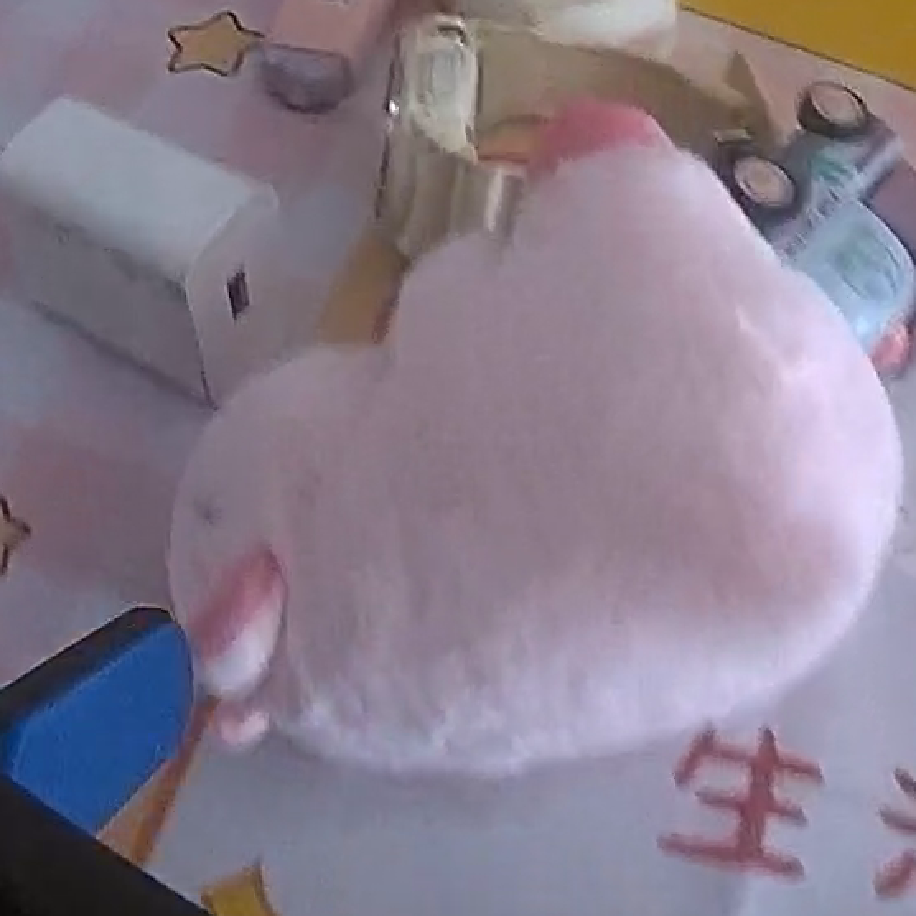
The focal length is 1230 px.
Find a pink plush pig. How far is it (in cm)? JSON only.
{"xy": [559, 452], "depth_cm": 14.7}
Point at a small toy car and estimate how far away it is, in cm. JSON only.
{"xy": [847, 221], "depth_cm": 21.9}
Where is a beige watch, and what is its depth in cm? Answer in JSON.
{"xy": [443, 130], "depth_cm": 21.9}
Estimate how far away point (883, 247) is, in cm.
22.0
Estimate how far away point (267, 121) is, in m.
0.277
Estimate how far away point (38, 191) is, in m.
0.204
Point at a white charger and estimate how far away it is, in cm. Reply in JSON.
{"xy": [139, 249], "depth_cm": 19.8}
